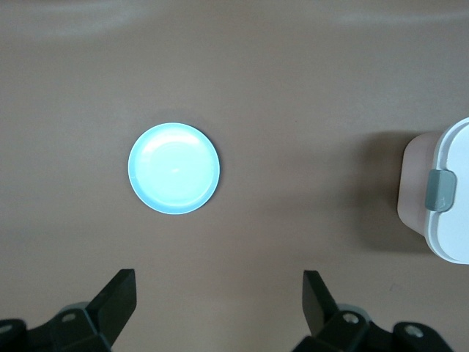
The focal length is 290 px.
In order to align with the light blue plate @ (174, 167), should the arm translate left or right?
left
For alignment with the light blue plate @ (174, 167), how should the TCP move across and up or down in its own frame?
left by 12.0 cm; up by 4.9 cm
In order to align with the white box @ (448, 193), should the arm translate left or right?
right
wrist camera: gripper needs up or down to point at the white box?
up
